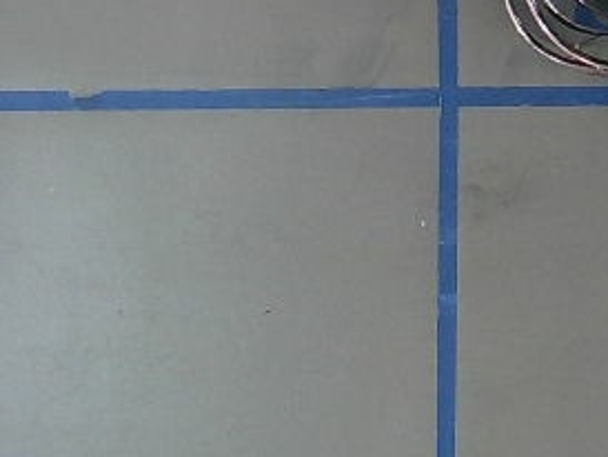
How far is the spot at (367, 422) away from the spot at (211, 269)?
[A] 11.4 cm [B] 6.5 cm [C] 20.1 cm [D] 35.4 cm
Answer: [A]
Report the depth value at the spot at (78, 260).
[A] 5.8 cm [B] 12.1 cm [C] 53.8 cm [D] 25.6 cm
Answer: [C]
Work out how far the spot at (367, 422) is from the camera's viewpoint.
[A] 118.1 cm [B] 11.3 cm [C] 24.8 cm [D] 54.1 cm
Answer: [D]
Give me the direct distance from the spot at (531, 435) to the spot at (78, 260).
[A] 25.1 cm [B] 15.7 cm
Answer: [A]
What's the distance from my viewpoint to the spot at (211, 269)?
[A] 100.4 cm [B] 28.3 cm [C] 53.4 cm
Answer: [C]
